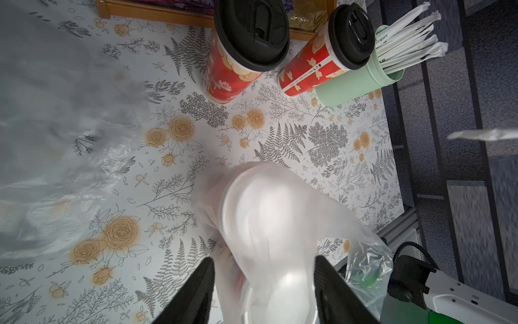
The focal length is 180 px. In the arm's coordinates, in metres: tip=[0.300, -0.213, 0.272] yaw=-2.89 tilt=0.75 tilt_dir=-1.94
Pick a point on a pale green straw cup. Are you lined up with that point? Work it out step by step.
Pale green straw cup: pixel (364, 80)
Where the gripper would land if it went straight down: (218, 229)
Gap right in the image: about 0.303 m
Gap up in the image: about 0.234 m
Image right, in the arm's axes = (cos(yaw), sin(yaw)) = (cos(-2.89), sin(-2.89)) = (-0.969, -0.249)
Image up, in the arm's axes = (-sin(yaw), cos(yaw)) = (0.249, -0.969)
Move = gap right * image right + gap up * image up = 0.303 * (-0.969, -0.249) + 0.234 * (0.249, -0.969) = (-0.235, -0.302) m
Goal = tip + move = (0.300, -0.213) + (-0.235, -0.302) = (0.065, -0.515) m
Distance to move = sqrt((-0.235)^2 + (-0.302)^2) = 0.383 m
Lined up (within 0.02 m)? 0.383 >= 0.02, so no
